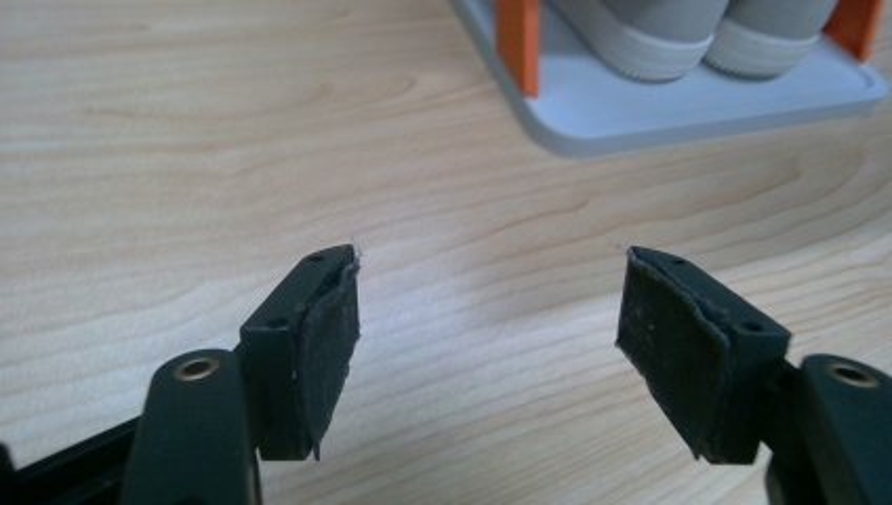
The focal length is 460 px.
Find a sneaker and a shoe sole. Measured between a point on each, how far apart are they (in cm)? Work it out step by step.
Sneaker: at (768, 28), depth: about 23.2 cm
Shoe sole: at (754, 55), depth: about 24.1 cm
Gap across the image: about 1.0 cm
Depth gap = 24.1 - 23.2 = 0.9 cm
Total distance = sqrt(gap across the image^2 + depth gap^2) = sqrt(1.0^2 + 0.9^2) = 1.3 cm
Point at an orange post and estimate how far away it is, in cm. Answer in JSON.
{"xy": [524, 57], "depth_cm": 20.7}
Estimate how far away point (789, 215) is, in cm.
21.5
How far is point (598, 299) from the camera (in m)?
0.174
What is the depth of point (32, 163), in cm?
16.9
